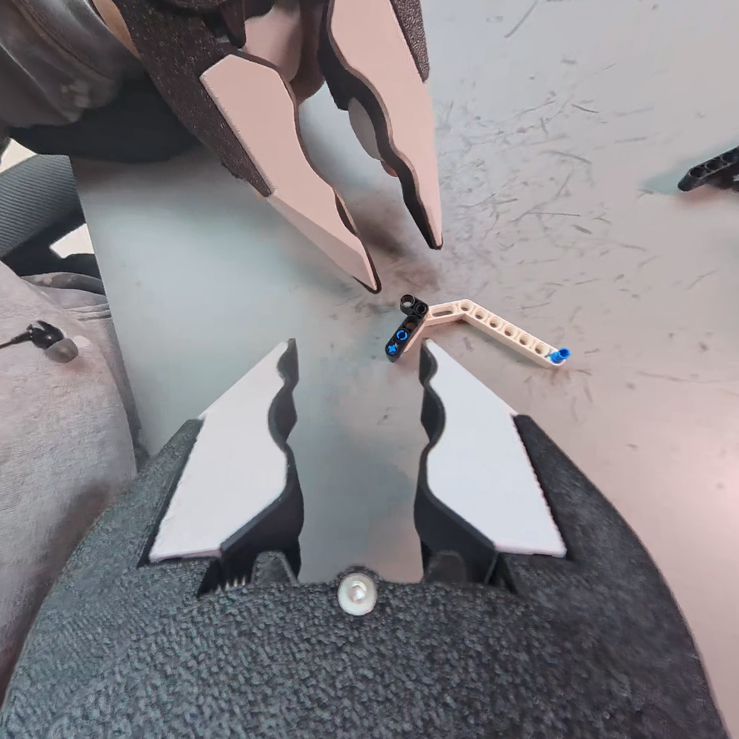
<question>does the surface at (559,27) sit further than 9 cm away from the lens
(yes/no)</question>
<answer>yes</answer>
